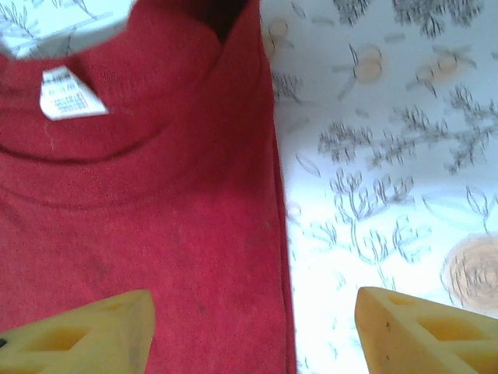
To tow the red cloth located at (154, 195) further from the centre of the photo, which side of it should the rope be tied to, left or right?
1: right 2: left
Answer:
2
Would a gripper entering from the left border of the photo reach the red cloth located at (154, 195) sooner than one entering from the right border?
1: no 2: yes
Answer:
2
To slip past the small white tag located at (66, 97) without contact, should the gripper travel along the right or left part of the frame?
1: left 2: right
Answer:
2
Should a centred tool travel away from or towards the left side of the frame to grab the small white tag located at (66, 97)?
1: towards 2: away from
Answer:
1
